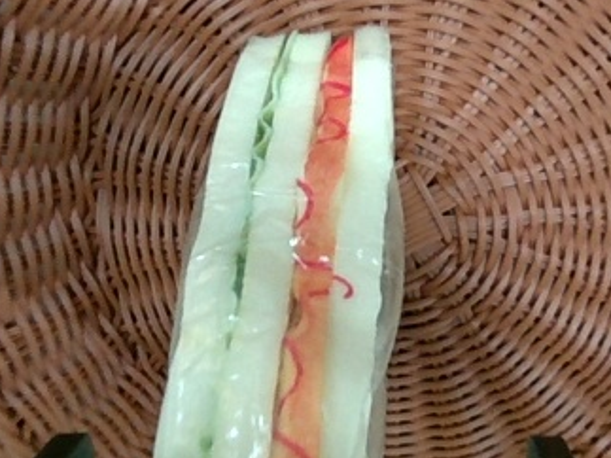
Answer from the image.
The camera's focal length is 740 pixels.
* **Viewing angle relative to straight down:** 15°
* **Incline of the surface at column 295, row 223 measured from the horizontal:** 40°
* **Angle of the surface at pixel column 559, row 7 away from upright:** 82°
